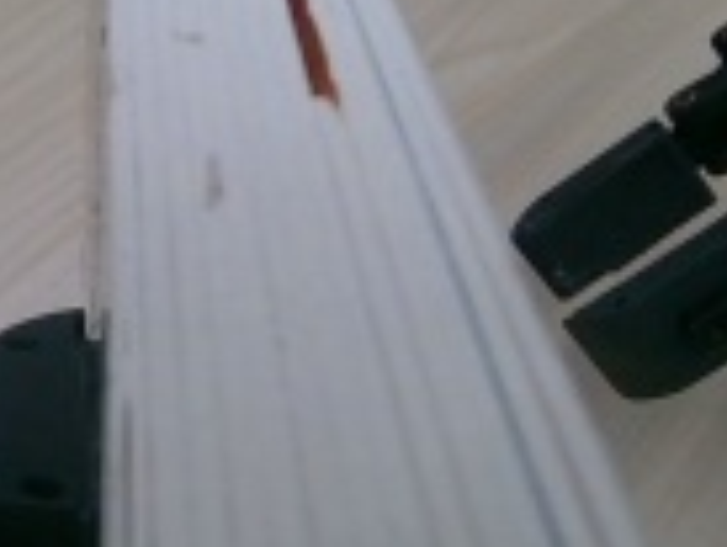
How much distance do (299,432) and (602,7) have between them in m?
0.425

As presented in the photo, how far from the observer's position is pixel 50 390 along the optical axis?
0.346 ft

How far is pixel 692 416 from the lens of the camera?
33.9 cm

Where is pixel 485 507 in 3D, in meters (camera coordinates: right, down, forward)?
(0.006, 0.013, 0.065)

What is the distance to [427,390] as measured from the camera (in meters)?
0.071

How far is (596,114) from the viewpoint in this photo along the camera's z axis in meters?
0.424

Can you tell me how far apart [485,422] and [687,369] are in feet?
0.582

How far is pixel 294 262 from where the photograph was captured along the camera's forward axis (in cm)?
7.8

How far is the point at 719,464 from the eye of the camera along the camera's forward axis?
1.078 ft

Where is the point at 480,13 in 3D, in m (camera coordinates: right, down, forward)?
(0.039, -0.095, 0.453)

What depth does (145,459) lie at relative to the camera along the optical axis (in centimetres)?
6.3

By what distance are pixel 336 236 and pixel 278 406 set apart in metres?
0.016

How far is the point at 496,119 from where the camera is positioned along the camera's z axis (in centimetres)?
41.1

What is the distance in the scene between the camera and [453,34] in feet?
1.445

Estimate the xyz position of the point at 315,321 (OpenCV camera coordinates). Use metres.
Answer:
(-0.003, 0.003, 0.074)
